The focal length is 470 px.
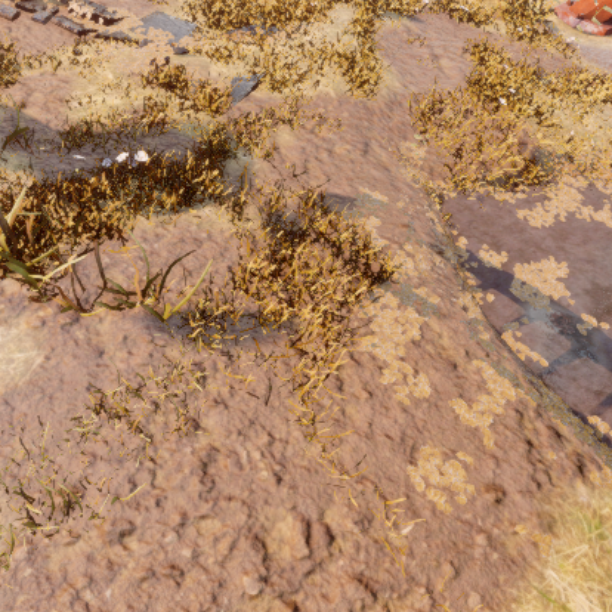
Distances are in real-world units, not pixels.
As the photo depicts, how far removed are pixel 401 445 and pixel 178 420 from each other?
2830 mm

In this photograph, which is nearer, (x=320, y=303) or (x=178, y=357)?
(x=178, y=357)

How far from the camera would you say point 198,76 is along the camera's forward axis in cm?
1147

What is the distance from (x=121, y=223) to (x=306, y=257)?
10.1 feet

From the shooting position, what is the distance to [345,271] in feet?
26.2

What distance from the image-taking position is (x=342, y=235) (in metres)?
8.19

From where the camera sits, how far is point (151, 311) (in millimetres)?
6158

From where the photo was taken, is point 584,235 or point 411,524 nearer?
point 411,524

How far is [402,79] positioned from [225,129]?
19.9 ft

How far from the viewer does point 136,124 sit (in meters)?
9.74

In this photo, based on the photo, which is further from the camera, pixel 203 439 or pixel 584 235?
pixel 584 235

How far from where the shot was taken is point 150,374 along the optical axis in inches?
233

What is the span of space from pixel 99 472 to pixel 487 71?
14.2 m

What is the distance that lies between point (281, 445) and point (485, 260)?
20.0 ft

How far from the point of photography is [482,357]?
7315mm

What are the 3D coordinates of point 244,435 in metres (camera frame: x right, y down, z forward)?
(-0.76, 1.61, 5.67)

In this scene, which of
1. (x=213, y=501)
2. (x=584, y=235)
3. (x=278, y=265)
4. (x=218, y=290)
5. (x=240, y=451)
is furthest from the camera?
(x=584, y=235)

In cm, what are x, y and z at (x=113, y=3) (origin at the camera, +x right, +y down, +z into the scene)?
(-548, -843, 1398)

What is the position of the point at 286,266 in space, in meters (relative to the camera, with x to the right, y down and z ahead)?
(-0.33, -0.58, 7.50)

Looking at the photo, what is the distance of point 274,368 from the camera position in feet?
20.3

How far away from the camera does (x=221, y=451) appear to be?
5.47 metres

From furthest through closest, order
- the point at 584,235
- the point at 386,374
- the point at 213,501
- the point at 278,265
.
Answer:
1. the point at 584,235
2. the point at 278,265
3. the point at 386,374
4. the point at 213,501

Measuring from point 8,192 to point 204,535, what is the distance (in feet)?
21.2
